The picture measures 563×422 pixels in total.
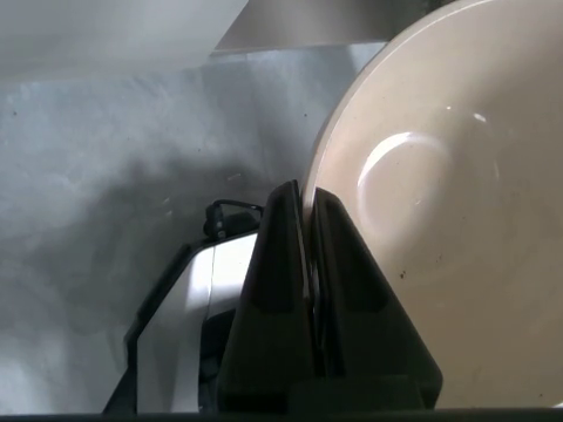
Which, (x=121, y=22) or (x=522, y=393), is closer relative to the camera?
(x=522, y=393)

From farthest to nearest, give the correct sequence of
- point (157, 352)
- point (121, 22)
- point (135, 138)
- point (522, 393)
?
point (135, 138), point (157, 352), point (121, 22), point (522, 393)

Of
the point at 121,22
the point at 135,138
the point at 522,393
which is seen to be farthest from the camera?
the point at 135,138

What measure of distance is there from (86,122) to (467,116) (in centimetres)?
64.4

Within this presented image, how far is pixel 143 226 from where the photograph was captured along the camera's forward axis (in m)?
0.703

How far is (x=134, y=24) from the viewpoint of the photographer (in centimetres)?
37.7

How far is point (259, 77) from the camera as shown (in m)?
0.750

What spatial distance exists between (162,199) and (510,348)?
0.643 m

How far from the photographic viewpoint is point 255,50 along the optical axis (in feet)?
2.022

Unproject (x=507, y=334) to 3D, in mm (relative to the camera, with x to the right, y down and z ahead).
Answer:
(94, 51, 157)

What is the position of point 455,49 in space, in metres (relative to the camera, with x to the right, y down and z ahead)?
(0.058, -0.053, 0.126)

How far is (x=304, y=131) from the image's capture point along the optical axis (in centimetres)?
80.2

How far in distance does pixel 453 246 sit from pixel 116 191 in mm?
628

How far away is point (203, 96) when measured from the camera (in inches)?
28.09

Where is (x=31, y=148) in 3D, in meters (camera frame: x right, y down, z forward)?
(-0.410, -0.103, 0.613)

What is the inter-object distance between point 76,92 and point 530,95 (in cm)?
66.9

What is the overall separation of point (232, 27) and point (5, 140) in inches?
15.94

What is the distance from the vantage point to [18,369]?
2.153ft

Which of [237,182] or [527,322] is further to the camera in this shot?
[237,182]

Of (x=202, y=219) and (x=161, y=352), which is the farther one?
(x=202, y=219)

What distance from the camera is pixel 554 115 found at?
0.146 m

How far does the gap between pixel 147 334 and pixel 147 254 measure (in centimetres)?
23.2

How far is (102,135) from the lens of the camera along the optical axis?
652 mm
